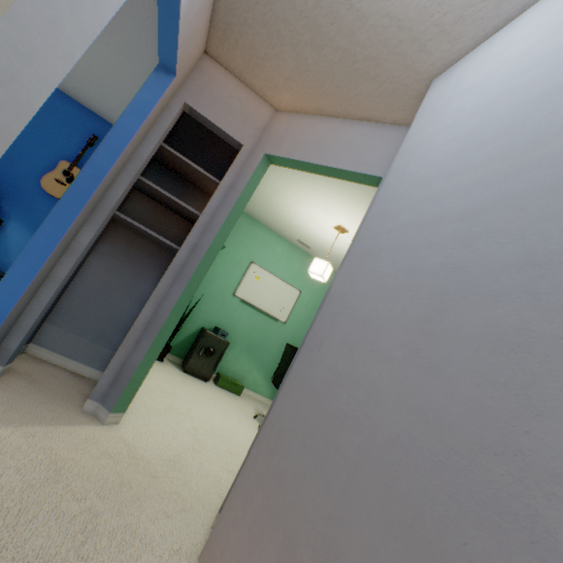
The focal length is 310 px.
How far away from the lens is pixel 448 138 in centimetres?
121

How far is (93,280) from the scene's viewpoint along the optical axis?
98.3 inches

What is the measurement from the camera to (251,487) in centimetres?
113

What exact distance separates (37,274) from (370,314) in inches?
69.9

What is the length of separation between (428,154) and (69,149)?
460 cm

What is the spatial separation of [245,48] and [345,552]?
2.53 m

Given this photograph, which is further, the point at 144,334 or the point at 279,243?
the point at 279,243

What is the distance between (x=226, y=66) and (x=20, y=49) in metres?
1.78

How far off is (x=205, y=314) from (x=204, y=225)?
8.93 ft

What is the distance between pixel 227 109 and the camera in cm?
228

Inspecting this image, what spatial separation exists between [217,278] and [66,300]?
246 centimetres

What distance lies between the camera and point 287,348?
3.92m

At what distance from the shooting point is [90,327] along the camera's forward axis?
97.9 inches

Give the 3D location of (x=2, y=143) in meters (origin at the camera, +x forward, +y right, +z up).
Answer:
(0.91, -0.81, 0.40)

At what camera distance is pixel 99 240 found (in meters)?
2.49

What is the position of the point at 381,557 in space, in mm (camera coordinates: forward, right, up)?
(627, 201, -551)

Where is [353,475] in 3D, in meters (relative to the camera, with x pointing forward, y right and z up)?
(0.78, 0.18, -0.49)

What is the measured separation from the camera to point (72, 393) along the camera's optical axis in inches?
82.6

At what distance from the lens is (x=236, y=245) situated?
4886 mm

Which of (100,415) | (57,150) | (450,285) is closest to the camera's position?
(450,285)

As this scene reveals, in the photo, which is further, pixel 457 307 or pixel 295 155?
pixel 295 155

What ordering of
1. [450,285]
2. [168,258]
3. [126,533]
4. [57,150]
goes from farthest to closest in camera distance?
1. [57,150]
2. [168,258]
3. [126,533]
4. [450,285]

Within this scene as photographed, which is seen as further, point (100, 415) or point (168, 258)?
point (168, 258)
